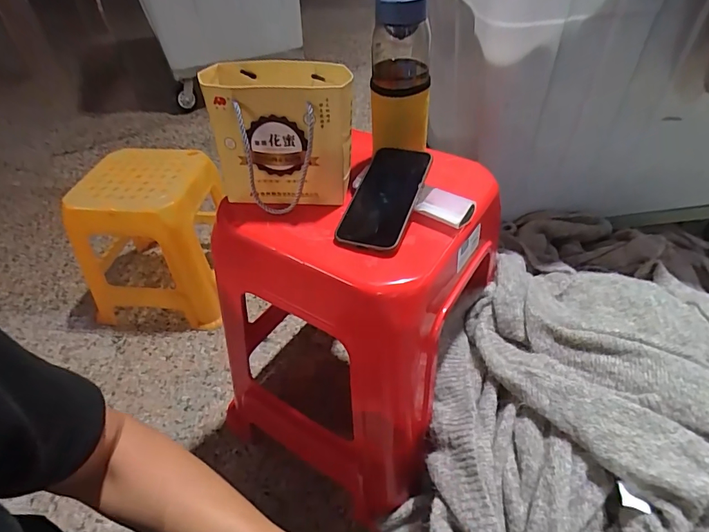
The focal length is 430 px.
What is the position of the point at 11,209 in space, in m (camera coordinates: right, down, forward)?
(-1.053, -0.175, 1.323)

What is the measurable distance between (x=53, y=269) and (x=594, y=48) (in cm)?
130.1

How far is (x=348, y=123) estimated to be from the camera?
48.8 centimetres

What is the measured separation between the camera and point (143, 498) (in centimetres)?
34.8

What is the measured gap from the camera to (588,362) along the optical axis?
1.813 feet

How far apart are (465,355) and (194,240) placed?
0.581 m

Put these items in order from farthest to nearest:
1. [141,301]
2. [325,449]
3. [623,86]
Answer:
[141,301]
[623,86]
[325,449]

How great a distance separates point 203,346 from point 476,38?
2.681 ft

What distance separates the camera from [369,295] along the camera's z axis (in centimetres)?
45.2

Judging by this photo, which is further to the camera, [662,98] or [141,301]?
[141,301]

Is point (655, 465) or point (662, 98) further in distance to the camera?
point (662, 98)

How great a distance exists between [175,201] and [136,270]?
1.200 feet

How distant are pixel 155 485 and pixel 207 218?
86.9 centimetres

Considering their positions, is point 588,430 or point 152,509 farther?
point 588,430

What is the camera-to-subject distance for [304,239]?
50.3 centimetres

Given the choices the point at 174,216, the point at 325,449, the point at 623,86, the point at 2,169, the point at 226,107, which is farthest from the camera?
the point at 2,169

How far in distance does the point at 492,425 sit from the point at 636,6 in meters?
0.632

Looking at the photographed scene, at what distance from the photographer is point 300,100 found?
0.447 m

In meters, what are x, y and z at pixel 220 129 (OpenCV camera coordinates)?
(-0.150, -0.153, 0.483)

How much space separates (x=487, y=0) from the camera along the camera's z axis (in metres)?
0.690

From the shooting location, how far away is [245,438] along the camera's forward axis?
82.5 centimetres

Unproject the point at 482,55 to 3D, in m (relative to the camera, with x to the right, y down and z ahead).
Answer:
(0.215, -0.356, 0.727)

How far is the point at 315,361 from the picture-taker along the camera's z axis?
93.0cm
